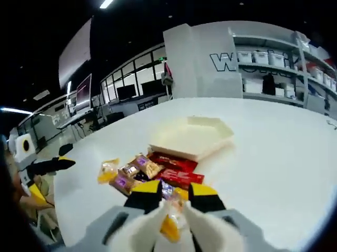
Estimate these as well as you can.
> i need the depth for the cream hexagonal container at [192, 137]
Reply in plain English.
It's about 0.30 metres away.
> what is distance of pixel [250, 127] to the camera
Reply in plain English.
The depth is 0.31 metres.
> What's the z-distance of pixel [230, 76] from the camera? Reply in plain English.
It's roughly 0.84 metres from the lens.
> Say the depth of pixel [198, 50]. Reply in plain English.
Somewhere near 2.01 metres.
